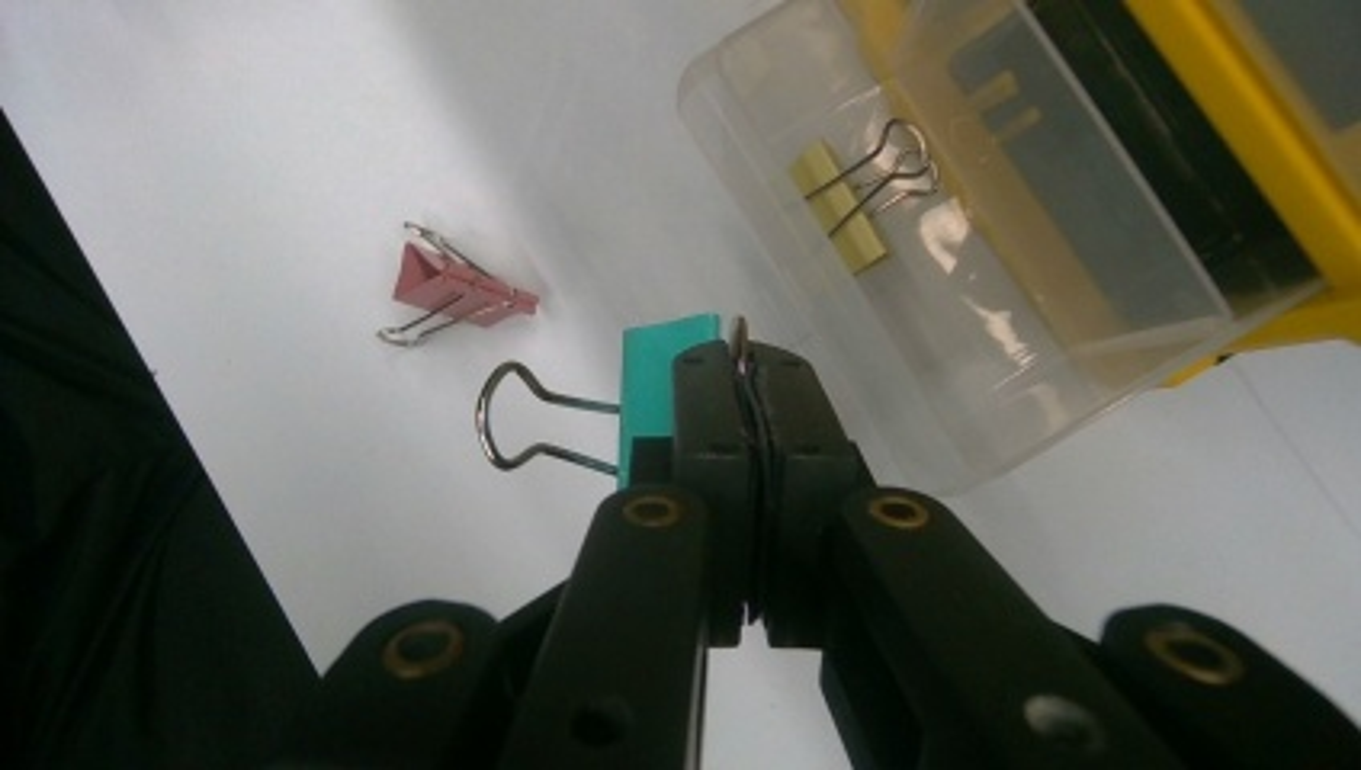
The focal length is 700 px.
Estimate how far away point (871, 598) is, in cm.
6.5
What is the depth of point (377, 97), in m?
0.272
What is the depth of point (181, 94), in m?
0.275
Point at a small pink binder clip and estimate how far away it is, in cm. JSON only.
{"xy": [447, 287], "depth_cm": 22.4}
